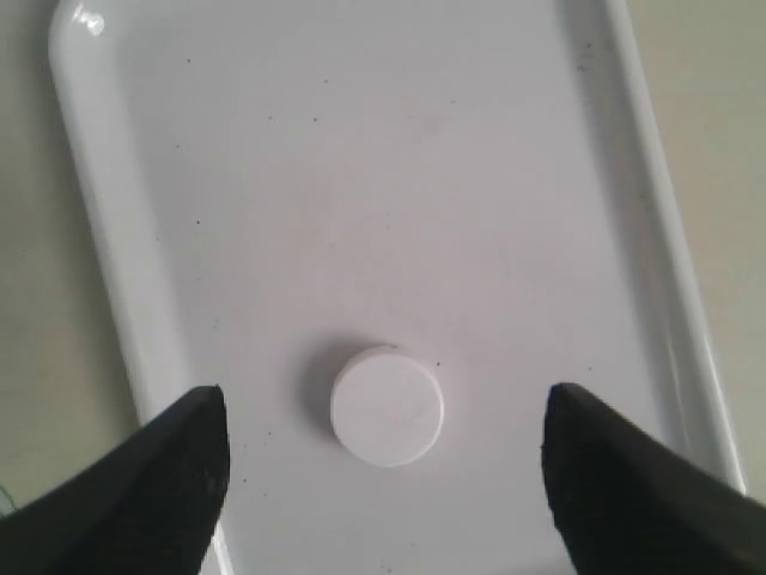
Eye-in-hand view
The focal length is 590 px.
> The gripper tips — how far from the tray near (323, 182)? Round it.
0.12 metres.
